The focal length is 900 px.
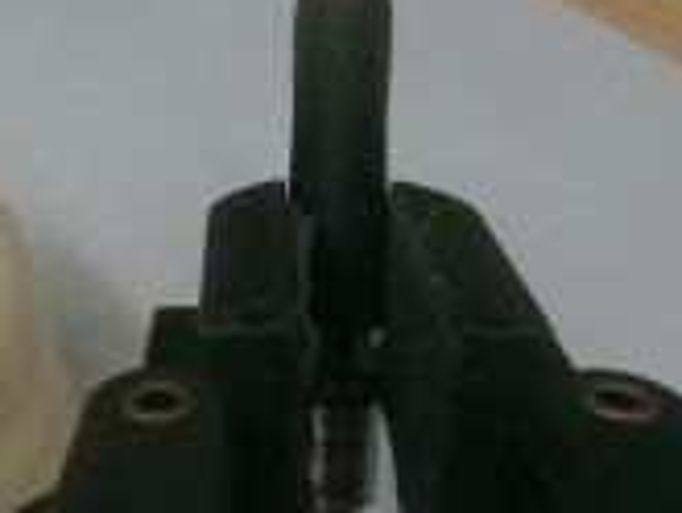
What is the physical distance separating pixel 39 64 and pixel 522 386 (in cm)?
32.6

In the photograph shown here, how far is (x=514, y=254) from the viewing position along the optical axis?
1.042 ft

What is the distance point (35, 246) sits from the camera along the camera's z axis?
30.3cm

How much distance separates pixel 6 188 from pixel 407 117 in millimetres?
155

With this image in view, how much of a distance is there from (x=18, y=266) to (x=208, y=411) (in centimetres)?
13.5

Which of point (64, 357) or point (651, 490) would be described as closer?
point (651, 490)

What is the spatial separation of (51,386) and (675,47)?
0.33 metres

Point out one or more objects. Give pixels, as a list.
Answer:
- black pen [336, 72]

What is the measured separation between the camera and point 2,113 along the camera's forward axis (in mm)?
338

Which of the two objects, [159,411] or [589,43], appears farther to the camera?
[589,43]

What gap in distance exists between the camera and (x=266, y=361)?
7.6cm

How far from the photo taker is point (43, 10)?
14.85 inches

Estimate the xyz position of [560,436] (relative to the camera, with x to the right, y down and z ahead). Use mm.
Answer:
(16, 14, 71)

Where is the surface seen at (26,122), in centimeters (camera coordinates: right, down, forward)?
(-12.3, -5.2, 33.7)

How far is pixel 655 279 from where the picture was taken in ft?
1.04

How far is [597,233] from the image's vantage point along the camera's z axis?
32.6 centimetres

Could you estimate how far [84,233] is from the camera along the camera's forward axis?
0.31 meters

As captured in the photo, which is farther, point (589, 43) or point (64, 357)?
point (589, 43)
